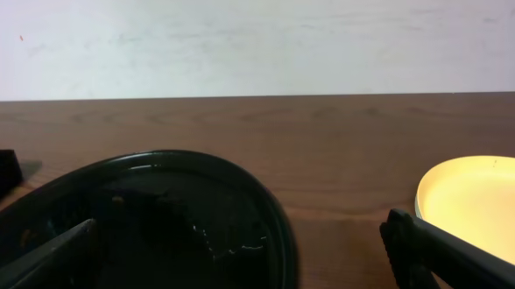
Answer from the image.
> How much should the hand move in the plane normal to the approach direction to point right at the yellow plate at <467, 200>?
right 254 millimetres; down 124 millimetres
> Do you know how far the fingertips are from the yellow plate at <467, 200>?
336 millimetres
